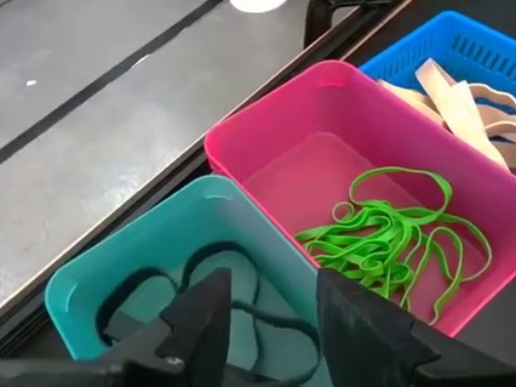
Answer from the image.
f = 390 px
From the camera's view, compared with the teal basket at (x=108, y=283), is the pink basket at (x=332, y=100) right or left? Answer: right
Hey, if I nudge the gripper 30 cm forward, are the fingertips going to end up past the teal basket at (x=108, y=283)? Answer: yes
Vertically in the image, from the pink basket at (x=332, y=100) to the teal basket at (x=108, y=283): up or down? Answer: down
